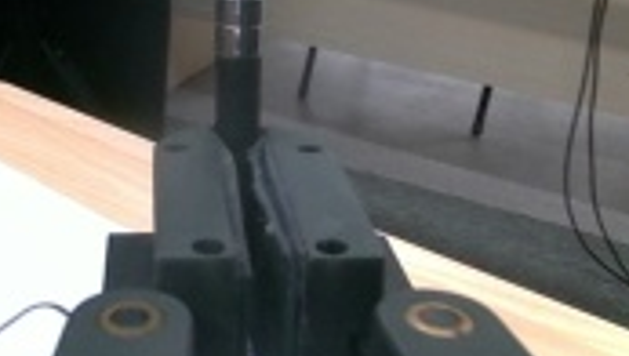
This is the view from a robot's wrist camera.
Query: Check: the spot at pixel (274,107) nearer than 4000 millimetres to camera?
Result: Yes
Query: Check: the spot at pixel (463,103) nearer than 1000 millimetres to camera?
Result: No
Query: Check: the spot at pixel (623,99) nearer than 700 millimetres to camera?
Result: No
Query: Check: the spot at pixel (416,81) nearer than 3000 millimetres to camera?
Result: Yes
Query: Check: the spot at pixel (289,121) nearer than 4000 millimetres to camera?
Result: Yes
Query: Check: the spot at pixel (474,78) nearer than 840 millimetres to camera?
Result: No
